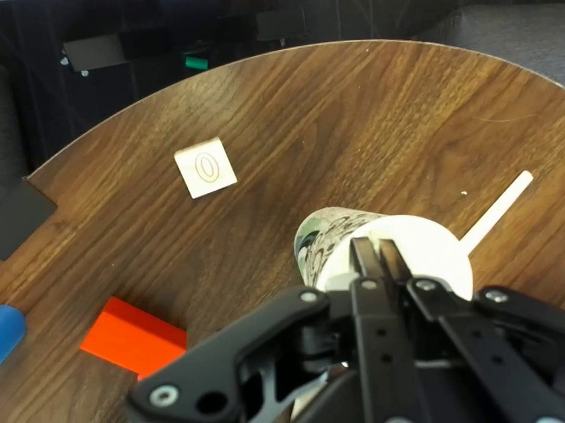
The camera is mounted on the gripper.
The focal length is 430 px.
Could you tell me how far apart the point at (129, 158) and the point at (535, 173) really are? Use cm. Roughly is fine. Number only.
32
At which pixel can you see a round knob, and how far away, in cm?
not in this picture
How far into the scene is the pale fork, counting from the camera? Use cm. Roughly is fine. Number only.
pale fork not visible
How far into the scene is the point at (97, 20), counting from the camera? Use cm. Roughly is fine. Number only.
116
